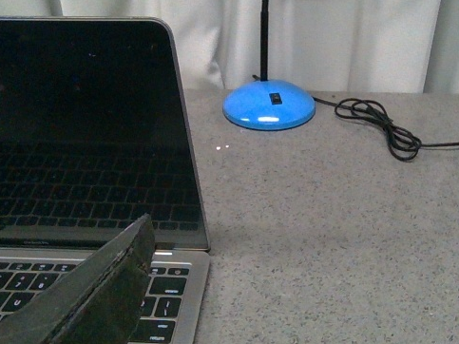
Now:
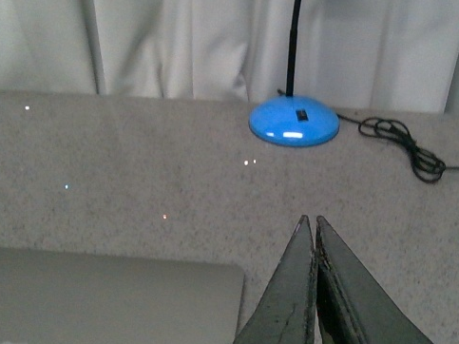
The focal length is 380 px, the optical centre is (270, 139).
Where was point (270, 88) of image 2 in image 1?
[246, 74]
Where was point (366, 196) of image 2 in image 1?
[340, 176]
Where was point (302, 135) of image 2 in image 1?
[277, 119]
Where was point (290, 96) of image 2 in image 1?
[265, 80]
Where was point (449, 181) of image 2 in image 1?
[426, 159]
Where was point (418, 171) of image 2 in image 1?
[394, 150]
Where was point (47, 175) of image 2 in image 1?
hidden
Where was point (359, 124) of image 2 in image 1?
[336, 105]
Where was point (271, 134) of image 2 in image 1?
[245, 119]
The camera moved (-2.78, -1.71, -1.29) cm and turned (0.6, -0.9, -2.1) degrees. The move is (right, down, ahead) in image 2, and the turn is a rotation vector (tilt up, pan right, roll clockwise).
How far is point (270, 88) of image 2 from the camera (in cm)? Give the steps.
Match in image 1: (246, 74)
Lens distortion: small
With the camera's turn undone = (246, 74) rotated by (-0.6, 0.9, 2.1) degrees = (254, 77)
Shift in x = 254 − 270 = -16 px
Pixels from centre = 254 − 270 = -16 px
Depth = (focal length × move right − pixels from centre × move ahead) / shift = (380 × (-2.78) − (-16) × (-1.29)) / (-16) = (-1056.4 − 20.64) / (-16) = -1077.04 / (-16) = 67.3 cm
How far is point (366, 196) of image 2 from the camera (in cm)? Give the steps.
Match in image 1: (340, 176)
Lens distortion: small
With the camera's turn undone = (340, 176) rotated by (-0.6, 0.9, 2.1) degrees = (345, 183)
Shift in x = 345 − 366 = -21 px
Pixels from centre = 345 − 270 = 75 px
Depth = (focal length × move right − pixels from centre × move ahead) / shift = (380 × (-2.78) − 75 × (-1.29)) / (-21) = (-1056.4 − (-96.75)) / (-21) = -959.65 / (-21) = 45.7 cm
